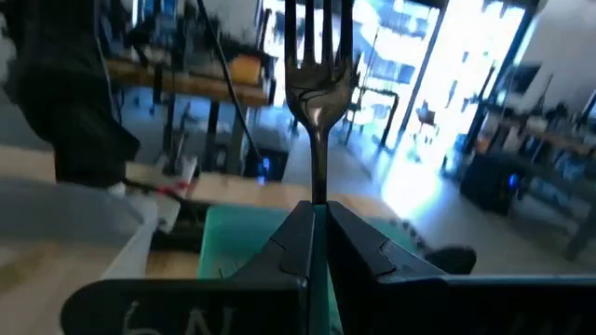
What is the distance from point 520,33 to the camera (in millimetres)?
3400

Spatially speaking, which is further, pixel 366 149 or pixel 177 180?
pixel 366 149

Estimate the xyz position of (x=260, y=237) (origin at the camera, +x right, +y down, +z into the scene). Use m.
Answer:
(-0.035, 0.071, 0.293)

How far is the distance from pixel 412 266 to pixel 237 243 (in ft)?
0.806

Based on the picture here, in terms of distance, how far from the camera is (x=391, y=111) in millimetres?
4073

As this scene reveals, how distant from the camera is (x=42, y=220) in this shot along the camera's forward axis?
267mm

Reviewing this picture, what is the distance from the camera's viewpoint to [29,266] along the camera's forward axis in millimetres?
246

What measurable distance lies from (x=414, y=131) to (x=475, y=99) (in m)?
0.802

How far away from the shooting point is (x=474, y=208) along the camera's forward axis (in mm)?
3004

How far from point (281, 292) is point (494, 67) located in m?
4.407

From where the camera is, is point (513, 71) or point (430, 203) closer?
point (430, 203)

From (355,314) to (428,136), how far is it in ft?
14.250

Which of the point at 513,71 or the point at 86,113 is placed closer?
the point at 86,113

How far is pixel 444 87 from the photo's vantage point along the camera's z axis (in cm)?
385.0

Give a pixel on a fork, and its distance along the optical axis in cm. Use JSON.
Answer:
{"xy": [319, 84], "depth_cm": 10.9}

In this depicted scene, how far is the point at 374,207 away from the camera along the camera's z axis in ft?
1.654

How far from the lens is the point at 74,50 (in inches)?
9.31

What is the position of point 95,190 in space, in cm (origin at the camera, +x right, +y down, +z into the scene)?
(-17.6, 2.3, 26.4)
